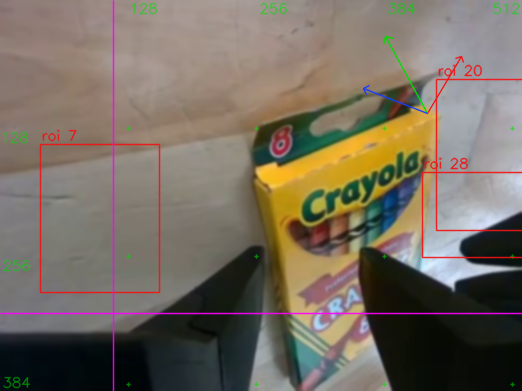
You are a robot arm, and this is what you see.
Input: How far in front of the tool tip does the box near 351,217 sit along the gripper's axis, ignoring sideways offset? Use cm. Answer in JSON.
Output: {"result_cm": 0.8}
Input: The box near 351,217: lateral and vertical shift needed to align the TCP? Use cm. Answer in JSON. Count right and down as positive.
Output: {"right_cm": 1.3, "down_cm": -1.1}
